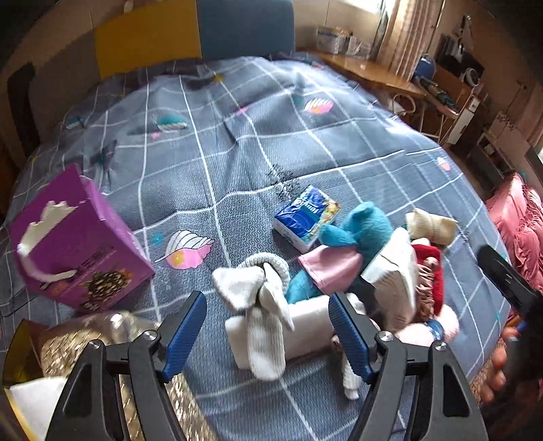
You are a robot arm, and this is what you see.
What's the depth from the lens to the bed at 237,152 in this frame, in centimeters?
30.0 cm.

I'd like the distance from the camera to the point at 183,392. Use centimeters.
13.0 cm.

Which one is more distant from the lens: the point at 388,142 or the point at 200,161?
The point at 388,142.

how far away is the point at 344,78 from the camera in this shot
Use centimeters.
64.7 cm.

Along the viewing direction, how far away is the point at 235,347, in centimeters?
16.2 cm.

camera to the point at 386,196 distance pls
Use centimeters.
30.3 cm.

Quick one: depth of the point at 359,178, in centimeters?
31.5 cm.

